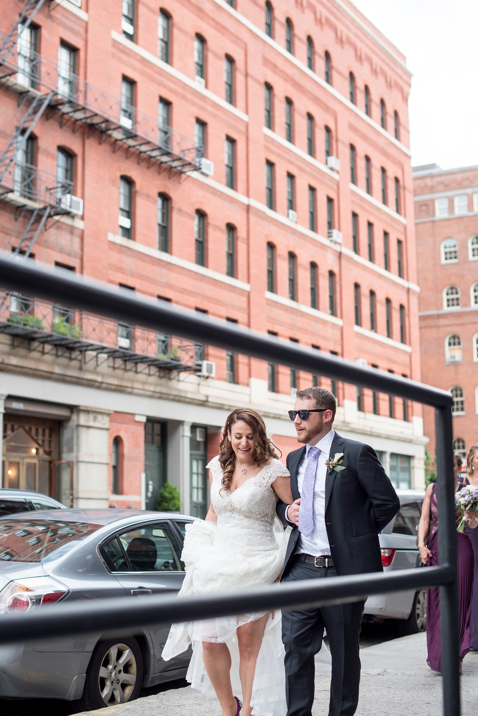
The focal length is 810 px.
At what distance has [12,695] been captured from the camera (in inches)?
205

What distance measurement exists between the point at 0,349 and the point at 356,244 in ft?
75.6

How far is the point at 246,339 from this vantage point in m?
1.25

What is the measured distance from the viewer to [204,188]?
95.9 ft

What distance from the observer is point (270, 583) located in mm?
4663

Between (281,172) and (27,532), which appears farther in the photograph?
(281,172)

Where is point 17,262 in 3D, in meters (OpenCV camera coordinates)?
(-0.25, -0.11, 0.93)

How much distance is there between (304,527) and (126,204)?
23.0 meters

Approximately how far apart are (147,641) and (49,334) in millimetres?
15764

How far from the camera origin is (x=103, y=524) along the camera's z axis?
6.37 meters

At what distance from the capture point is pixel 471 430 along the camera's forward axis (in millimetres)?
55414

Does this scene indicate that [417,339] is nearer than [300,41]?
No

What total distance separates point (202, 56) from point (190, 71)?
1.52 metres

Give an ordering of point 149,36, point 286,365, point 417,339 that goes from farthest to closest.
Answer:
1. point 417,339
2. point 149,36
3. point 286,365

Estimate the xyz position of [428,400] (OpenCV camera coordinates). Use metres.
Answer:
(0.40, 0.09, 1.72)

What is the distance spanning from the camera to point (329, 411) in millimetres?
4464

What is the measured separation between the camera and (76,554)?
5930mm

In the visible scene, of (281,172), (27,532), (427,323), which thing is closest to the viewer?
(27,532)

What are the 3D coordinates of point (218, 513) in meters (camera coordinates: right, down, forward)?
(-0.13, 0.95, 4.96)

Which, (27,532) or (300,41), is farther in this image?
(300,41)

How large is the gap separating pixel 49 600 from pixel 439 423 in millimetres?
4388

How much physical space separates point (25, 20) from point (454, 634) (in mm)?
24161

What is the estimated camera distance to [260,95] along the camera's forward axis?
32.9 meters
